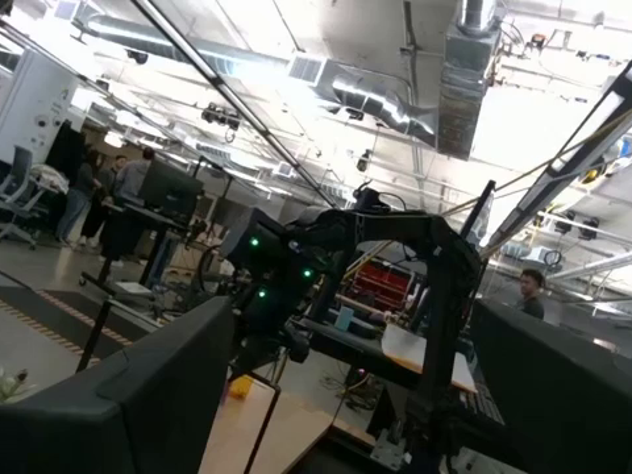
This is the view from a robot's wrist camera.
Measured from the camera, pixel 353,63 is 3.48 m away.
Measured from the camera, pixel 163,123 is 4.77 m away.
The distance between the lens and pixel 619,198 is 3.78 m.
